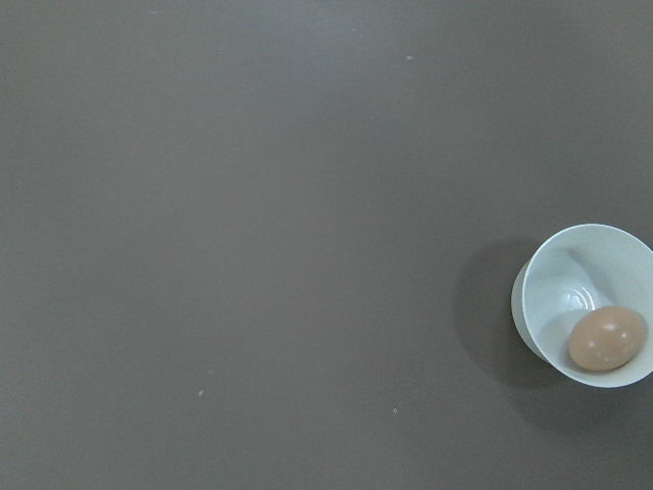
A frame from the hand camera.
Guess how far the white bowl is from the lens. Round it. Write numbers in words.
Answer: thirty-nine centimetres
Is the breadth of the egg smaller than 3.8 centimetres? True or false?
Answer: false
